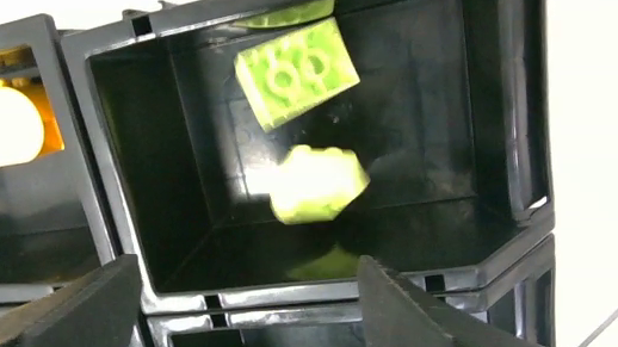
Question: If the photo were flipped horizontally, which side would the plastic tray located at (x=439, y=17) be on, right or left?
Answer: left

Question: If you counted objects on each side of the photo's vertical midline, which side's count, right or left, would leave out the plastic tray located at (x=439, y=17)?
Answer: left

